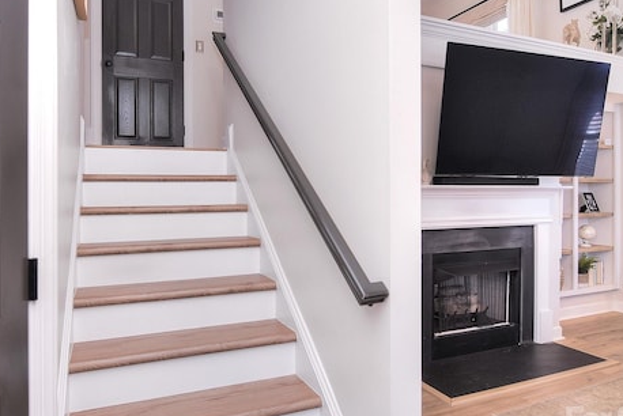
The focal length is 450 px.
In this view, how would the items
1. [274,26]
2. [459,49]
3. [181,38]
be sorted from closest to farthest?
[274,26], [459,49], [181,38]

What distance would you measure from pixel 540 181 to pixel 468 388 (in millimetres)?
1667

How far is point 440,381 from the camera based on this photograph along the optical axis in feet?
9.03

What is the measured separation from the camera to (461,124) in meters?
2.89

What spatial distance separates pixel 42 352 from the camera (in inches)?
46.5

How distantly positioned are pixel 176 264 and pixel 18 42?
53.3 inches

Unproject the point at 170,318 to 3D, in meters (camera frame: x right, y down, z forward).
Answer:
(-0.65, 0.50, 1.99)

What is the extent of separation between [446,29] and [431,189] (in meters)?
1.03

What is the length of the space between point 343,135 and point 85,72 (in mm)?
3027

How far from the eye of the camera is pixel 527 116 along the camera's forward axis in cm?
313

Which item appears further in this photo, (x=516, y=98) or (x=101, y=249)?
(x=516, y=98)

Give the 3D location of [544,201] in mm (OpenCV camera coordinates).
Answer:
(1678, -49, 3411)

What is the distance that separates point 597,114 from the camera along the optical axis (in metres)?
3.47

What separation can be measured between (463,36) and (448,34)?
12 centimetres

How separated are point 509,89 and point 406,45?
1.81 m

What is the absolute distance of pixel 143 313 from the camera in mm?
1936

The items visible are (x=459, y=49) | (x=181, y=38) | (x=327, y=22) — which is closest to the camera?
(x=327, y=22)

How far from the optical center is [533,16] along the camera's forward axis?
497cm

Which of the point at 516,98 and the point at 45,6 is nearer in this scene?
the point at 45,6

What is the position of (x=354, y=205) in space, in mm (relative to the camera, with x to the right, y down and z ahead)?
(153, -9, 1677)

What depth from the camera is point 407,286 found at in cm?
153

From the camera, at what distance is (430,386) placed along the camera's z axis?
2.68 meters
